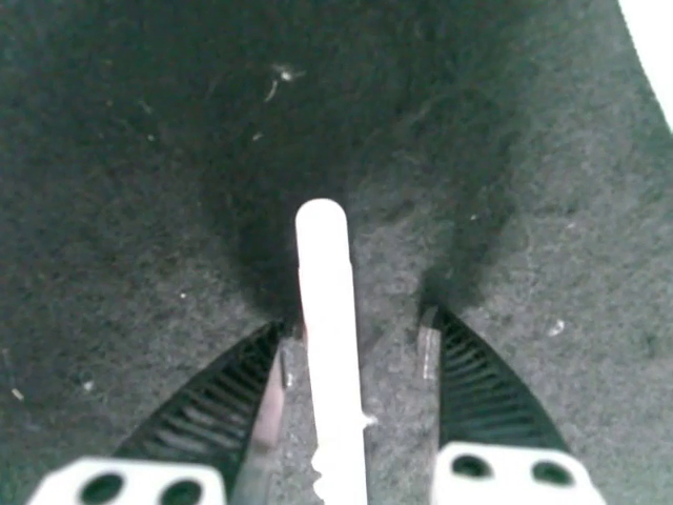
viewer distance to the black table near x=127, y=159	11.1 centimetres
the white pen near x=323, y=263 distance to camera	12.5 centimetres
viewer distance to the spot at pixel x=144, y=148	11.1 centimetres
